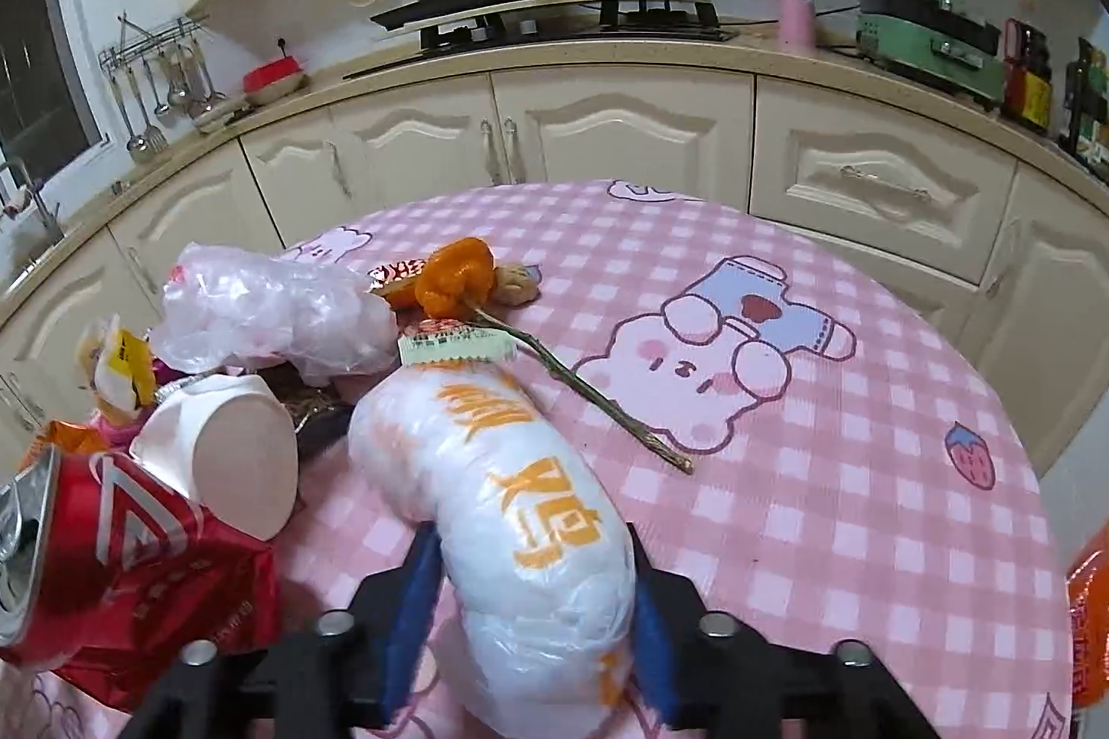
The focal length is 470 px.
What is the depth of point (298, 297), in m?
0.160
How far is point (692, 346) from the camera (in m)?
0.186
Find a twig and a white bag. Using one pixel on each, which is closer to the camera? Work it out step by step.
Twig: at (585, 394), depth ≈ 17.6 cm
White bag: at (510, 535), depth ≈ 9.6 cm
Comparison: 9.6 < 17.6
Closer to the camera: white bag
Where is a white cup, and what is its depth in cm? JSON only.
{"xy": [231, 459], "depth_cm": 13.0}
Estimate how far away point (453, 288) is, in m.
0.188
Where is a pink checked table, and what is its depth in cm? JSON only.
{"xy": [869, 528], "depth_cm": 12.1}
